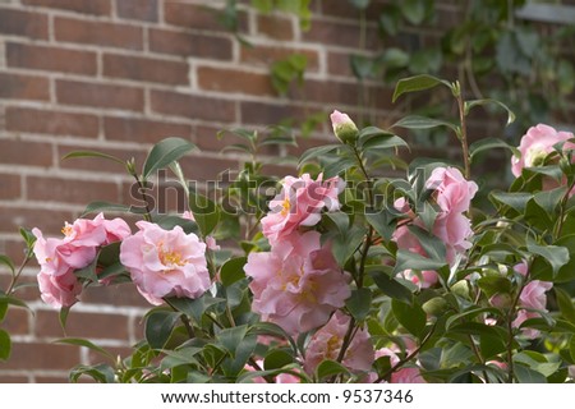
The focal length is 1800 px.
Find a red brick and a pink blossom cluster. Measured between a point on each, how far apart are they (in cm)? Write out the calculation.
Red brick: at (82, 325), depth: about 363.2 cm
Pink blossom cluster: at (298, 258), depth: about 197.3 cm
Offset across the image: about 46.3 cm
Depth offset = 363.2 - 197.3 = 165.9 cm
Distance = sqrt(offset across the image^2 + depth offset^2) = sqrt(46.3^2 + 165.9^2) = 172.2 cm
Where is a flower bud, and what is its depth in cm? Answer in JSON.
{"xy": [344, 127], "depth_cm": 200.6}
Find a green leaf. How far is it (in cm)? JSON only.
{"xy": [423, 123], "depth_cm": 212.5}
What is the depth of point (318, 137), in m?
3.912
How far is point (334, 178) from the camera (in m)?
1.987
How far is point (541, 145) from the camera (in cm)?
222.8
